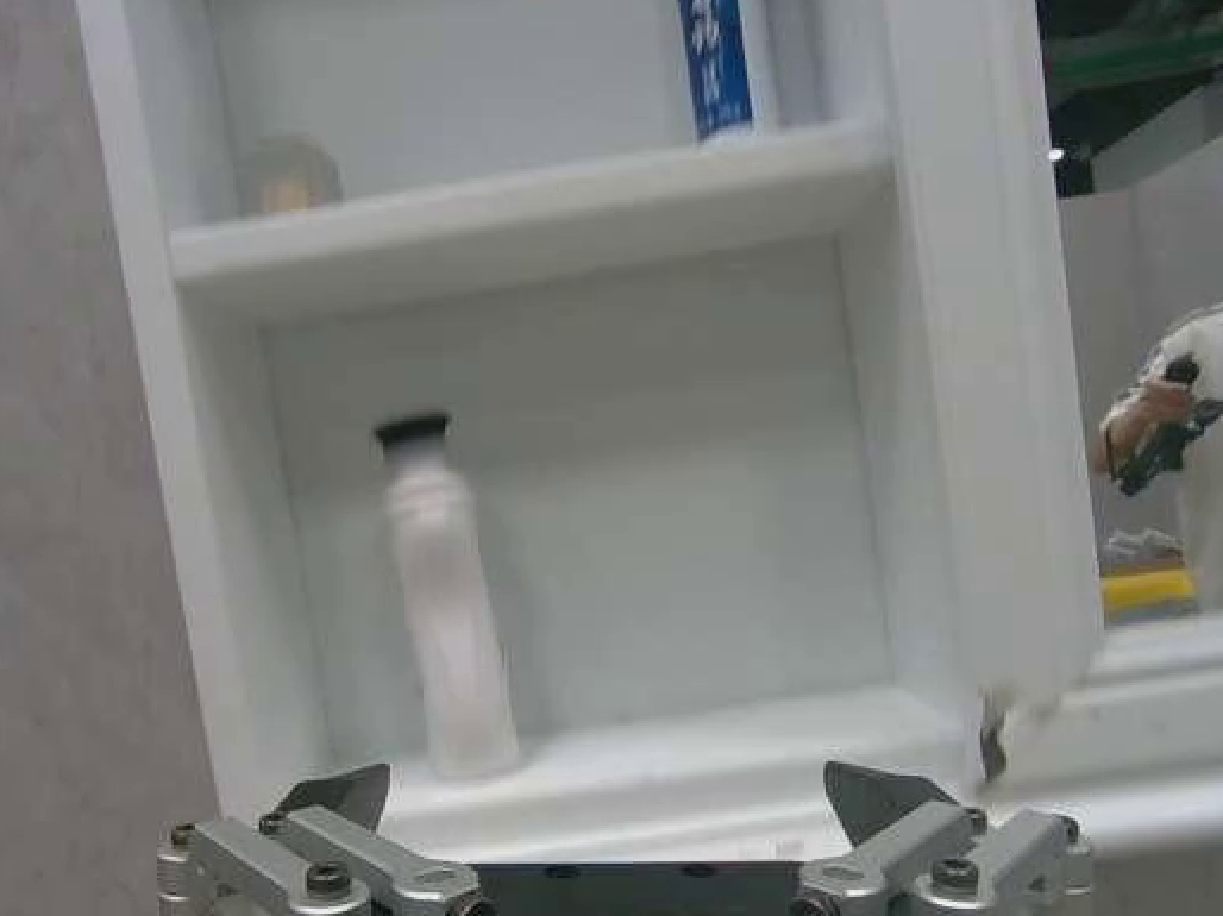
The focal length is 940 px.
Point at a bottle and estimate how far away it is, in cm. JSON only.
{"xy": [448, 598], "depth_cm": 36.3}
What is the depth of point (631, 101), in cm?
42.2
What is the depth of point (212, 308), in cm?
37.0
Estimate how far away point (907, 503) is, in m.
0.36
